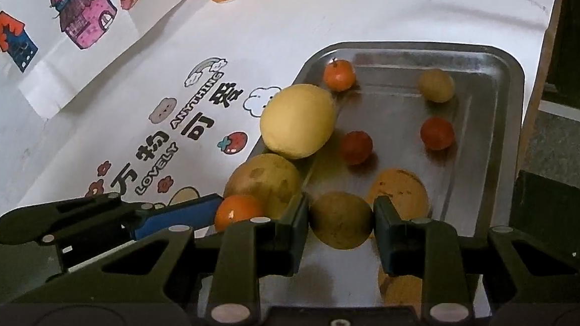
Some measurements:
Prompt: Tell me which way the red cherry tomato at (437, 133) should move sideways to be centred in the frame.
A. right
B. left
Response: B

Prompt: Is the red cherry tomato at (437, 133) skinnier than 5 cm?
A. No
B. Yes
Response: B

